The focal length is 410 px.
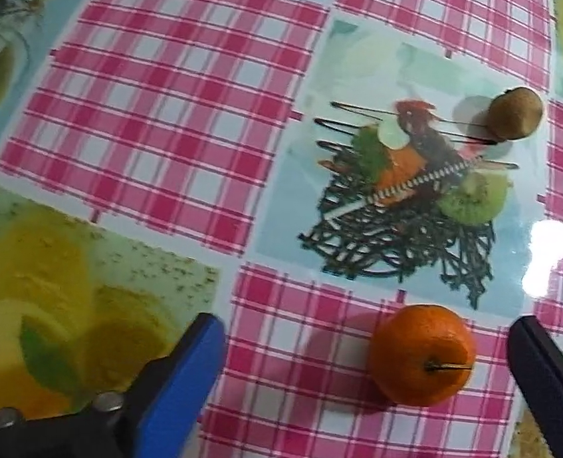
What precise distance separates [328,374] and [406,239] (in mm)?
63

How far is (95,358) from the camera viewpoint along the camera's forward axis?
0.14 m

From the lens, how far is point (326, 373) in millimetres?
149

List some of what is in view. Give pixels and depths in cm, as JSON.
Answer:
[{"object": "orange tangerine", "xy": [421, 355], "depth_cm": 12.3}, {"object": "brown kiwi", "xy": [516, 114], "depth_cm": 15.3}]

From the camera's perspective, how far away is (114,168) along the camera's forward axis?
0.529 feet

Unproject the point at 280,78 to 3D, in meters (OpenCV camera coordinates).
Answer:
(-0.002, -0.066, 0.173)

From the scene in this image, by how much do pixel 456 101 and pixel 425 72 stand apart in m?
0.02

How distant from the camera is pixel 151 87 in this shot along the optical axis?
17.0cm

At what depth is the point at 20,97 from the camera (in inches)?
6.53

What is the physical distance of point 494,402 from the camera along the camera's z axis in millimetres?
147

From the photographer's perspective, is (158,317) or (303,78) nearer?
(158,317)

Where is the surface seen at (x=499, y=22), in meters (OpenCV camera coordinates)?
(0.120, -0.118, 0.186)

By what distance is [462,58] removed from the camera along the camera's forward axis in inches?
7.11

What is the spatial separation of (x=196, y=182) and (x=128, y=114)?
4.6 centimetres

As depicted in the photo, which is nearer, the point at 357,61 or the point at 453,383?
the point at 453,383

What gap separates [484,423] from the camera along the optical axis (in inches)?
5.72

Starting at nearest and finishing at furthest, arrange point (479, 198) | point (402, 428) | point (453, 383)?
point (453, 383) < point (402, 428) < point (479, 198)

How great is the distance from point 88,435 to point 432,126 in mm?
173
